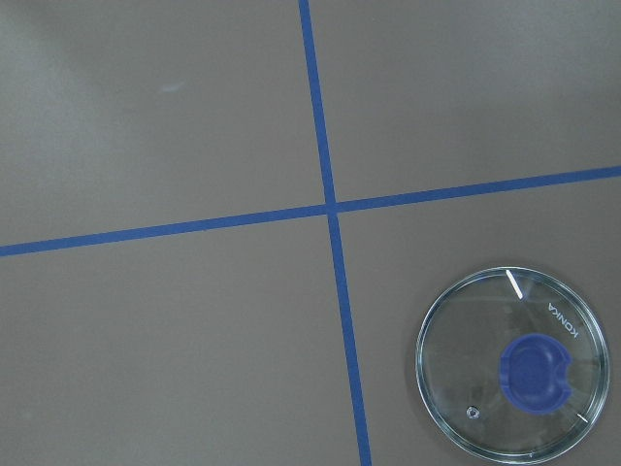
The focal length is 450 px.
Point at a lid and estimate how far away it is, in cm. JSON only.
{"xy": [514, 373], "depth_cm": 37.1}
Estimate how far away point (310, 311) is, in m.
0.430
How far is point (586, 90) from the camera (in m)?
0.447
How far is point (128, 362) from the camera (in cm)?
42.9
